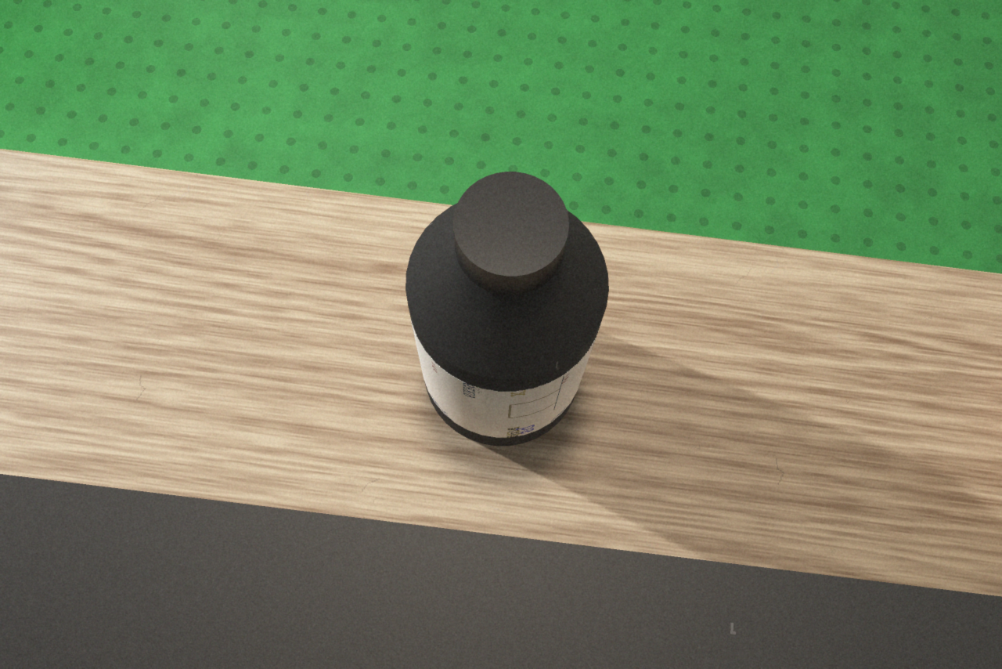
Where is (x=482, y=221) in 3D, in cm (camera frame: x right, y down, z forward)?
(-0.5, -2.9, 23.1)

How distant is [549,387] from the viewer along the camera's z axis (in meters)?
0.277

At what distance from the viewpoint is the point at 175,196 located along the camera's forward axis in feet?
1.231

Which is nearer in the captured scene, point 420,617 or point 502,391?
point 420,617

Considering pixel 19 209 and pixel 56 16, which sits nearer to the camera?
pixel 19 209

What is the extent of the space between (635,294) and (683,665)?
252mm

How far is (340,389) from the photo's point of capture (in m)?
0.348

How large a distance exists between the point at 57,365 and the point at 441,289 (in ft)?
0.610

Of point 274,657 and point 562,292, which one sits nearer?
point 274,657

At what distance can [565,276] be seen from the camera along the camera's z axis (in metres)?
0.248

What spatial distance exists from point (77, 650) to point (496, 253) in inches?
5.40

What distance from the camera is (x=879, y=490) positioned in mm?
339

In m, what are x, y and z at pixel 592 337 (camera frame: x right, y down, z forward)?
(0.027, 0.001, 0.263)

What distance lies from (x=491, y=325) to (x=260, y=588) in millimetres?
133

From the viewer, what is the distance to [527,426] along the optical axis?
12.47 inches

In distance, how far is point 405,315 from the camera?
1.178 ft

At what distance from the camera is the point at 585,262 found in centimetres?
25.8
